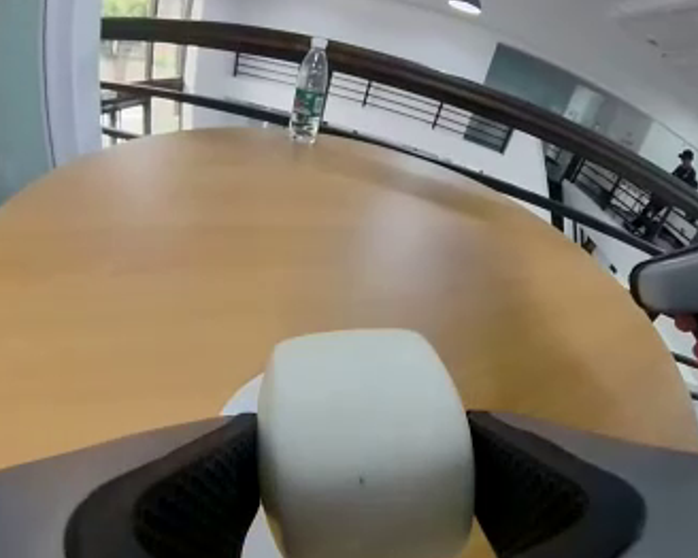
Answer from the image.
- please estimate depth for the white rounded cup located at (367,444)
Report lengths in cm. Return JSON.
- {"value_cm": 6.8}
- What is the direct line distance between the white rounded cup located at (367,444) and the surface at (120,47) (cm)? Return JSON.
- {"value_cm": 572.2}
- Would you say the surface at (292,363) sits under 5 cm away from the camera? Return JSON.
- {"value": false}
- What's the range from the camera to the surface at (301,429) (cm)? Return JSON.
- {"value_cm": 7.0}
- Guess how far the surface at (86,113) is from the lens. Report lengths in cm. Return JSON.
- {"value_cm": 76.2}
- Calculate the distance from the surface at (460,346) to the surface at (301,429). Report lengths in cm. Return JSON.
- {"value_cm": 25.3}
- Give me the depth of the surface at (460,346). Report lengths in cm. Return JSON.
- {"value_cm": 29.3}
